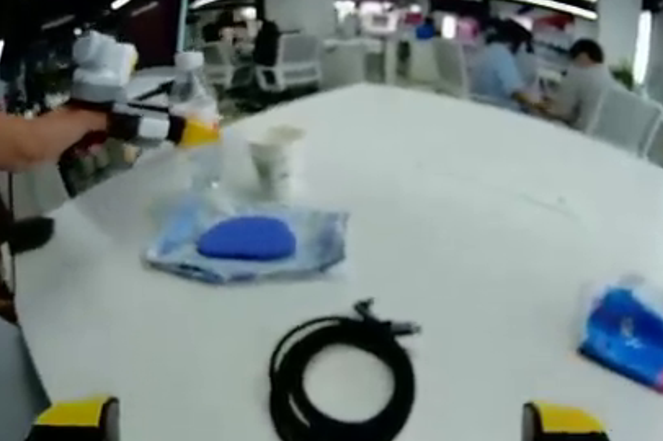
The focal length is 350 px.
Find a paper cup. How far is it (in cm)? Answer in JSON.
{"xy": [275, 149], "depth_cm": 40.0}
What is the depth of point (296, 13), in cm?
467.1
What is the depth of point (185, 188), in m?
0.50
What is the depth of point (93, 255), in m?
0.37
